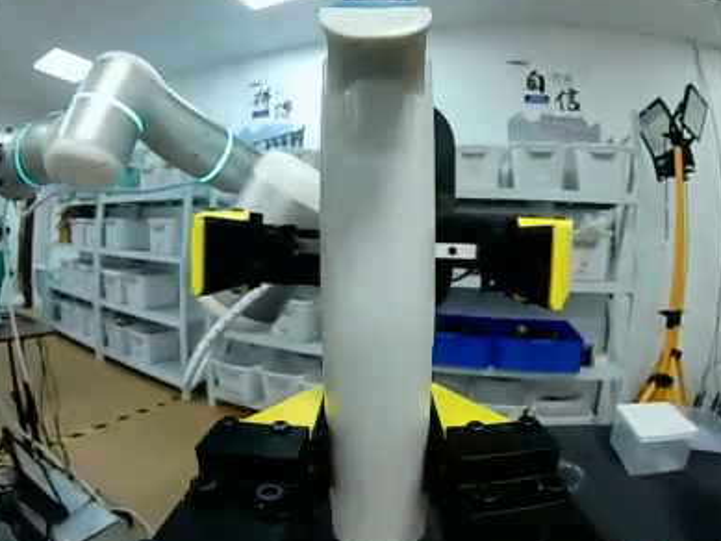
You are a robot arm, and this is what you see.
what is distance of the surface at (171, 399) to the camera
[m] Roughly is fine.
2.3 meters
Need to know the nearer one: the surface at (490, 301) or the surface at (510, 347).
the surface at (510, 347)
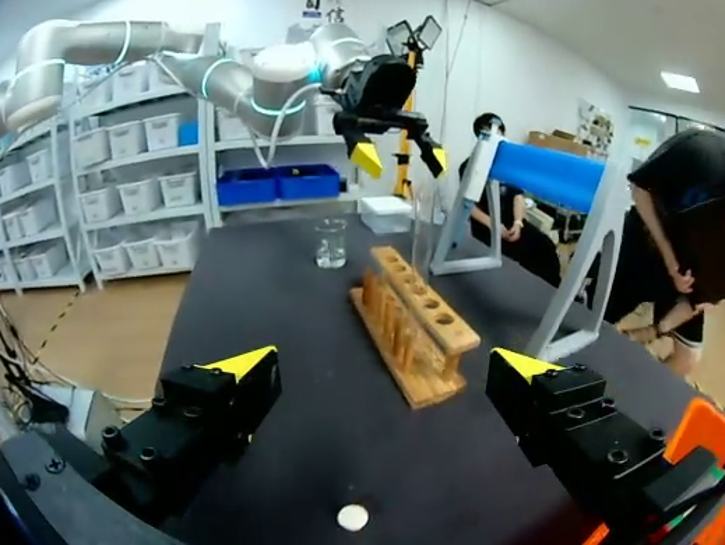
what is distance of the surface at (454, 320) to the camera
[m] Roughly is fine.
0.3 meters
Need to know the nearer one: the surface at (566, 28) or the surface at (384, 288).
the surface at (384, 288)
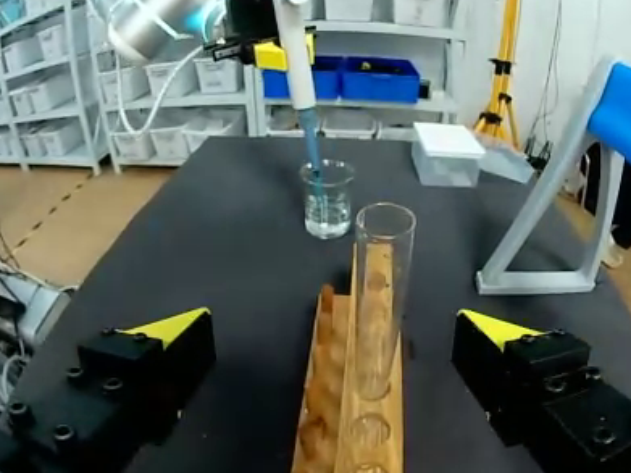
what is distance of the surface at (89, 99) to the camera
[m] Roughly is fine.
2.1 meters
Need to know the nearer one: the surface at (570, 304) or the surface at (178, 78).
the surface at (570, 304)
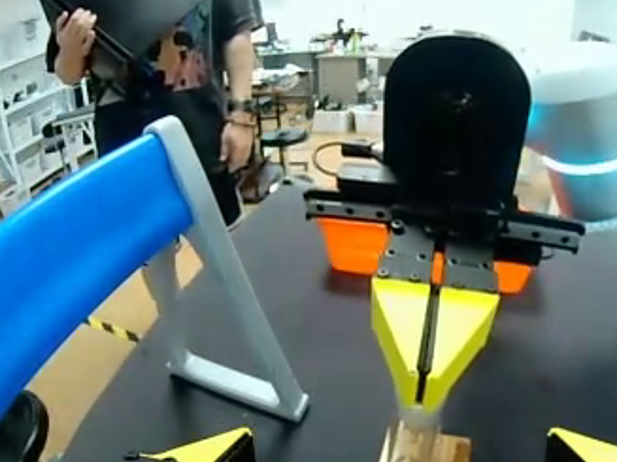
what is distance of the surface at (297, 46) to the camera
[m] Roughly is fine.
5.2 meters
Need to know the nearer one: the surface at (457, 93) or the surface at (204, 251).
the surface at (457, 93)
